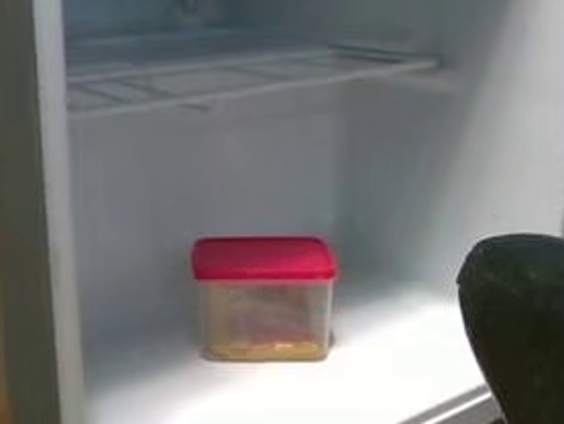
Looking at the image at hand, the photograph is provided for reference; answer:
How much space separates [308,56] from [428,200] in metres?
0.137

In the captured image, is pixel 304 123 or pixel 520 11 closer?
pixel 520 11

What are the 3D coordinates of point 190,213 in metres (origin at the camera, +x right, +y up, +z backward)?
(-0.069, -0.001, -0.610)

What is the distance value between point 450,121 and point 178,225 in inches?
8.08

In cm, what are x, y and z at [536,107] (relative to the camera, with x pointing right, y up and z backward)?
(15.7, 6.7, -55.2)

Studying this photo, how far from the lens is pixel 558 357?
88 mm

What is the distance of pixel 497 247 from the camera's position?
0.335ft

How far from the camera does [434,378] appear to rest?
547 mm

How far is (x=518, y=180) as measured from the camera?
572mm

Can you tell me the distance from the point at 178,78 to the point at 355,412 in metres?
0.233

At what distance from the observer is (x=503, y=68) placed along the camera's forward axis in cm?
56.3

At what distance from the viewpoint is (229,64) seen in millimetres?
583

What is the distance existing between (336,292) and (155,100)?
252 millimetres

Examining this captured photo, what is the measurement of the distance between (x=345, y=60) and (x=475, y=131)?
0.337 ft

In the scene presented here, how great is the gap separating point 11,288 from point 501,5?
379 millimetres

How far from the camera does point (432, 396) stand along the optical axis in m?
0.531

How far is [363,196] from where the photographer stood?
67.3cm

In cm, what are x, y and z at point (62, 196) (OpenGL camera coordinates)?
(-8.8, 0.6, -32.2)

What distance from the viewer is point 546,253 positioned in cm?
9.5
